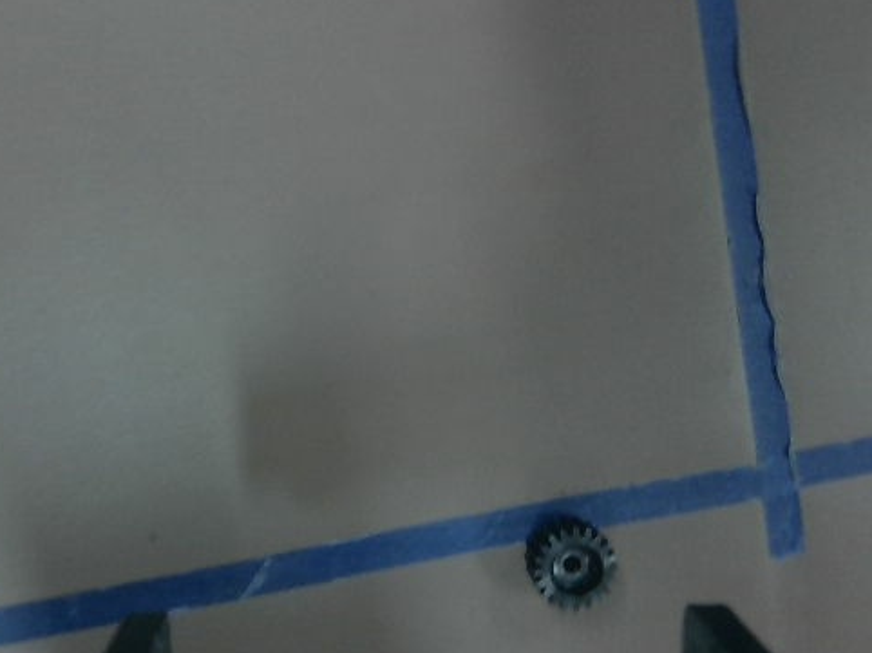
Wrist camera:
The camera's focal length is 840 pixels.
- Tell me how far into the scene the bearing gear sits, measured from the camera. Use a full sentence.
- The estimated depth of the bearing gear from the camera is 21.8 centimeters.
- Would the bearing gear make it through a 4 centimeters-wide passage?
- yes
